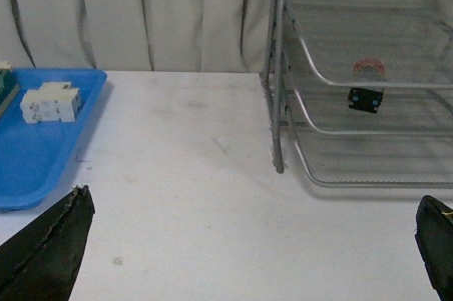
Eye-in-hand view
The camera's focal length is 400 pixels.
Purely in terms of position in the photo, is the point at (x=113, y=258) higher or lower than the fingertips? The point at (x=113, y=258) is lower in the photo.
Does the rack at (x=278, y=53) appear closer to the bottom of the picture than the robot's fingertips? No.
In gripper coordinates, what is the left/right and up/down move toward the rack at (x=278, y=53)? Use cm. The alignment correction needed for the rack at (x=278, y=53) in gripper coordinates is 7.5 cm to the right and 12.4 cm down.
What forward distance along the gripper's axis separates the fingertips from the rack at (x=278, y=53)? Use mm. For the fingertips to be even with the rack at (x=278, y=53), the arm must advance 393 mm.
